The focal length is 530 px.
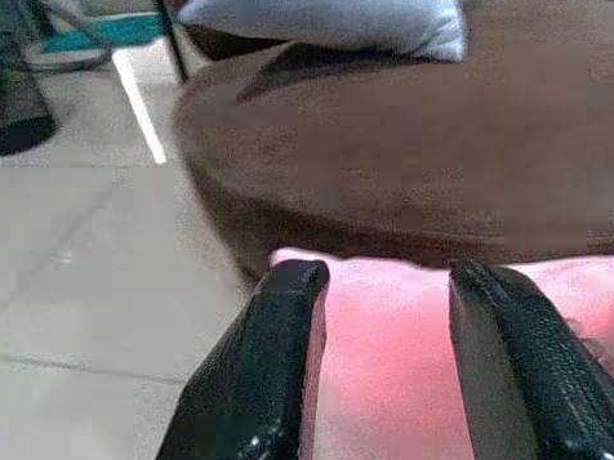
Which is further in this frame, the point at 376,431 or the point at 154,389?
the point at 154,389

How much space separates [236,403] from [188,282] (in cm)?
89.9

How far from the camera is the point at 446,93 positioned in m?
0.481

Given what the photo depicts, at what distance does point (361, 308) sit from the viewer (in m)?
0.388

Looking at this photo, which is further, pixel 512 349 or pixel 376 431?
pixel 376 431

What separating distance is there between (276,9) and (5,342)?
74.3 cm

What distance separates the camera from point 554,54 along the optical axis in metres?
0.508

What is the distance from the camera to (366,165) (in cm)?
45.6

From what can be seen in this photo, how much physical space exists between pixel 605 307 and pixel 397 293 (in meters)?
0.143

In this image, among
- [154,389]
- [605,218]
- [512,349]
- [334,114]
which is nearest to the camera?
[512,349]

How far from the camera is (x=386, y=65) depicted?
0.530 meters

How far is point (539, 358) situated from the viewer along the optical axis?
0.209 feet

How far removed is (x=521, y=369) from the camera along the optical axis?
0.064m

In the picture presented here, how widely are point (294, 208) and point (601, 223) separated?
0.256 m

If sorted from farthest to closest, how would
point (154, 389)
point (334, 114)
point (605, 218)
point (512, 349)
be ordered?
1. point (154, 389)
2. point (334, 114)
3. point (605, 218)
4. point (512, 349)

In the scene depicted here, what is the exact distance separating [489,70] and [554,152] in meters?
0.127

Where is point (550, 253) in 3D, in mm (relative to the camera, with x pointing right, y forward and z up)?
(192, 402, -19)

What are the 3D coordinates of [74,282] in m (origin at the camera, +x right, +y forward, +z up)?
(-0.422, 0.994, -0.097)

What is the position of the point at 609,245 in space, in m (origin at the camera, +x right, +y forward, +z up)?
(0.234, 0.389, -0.012)

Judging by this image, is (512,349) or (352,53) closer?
(512,349)

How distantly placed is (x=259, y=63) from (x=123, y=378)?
0.510 meters

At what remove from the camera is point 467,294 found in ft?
0.296

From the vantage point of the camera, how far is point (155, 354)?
2.730ft
